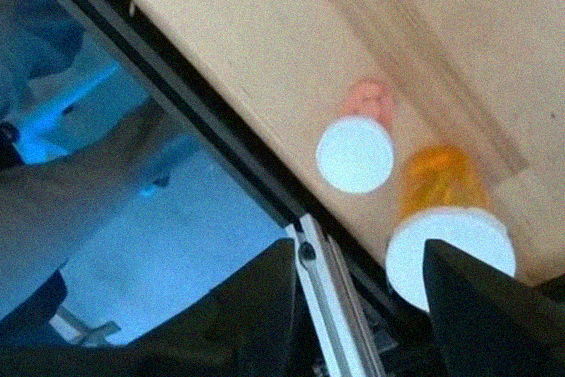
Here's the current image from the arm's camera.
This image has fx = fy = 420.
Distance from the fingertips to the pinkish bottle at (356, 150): 0.040 meters.
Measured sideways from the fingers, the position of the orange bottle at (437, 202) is 0.029 meters to the right.
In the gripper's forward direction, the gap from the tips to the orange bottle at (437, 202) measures 0.041 meters.
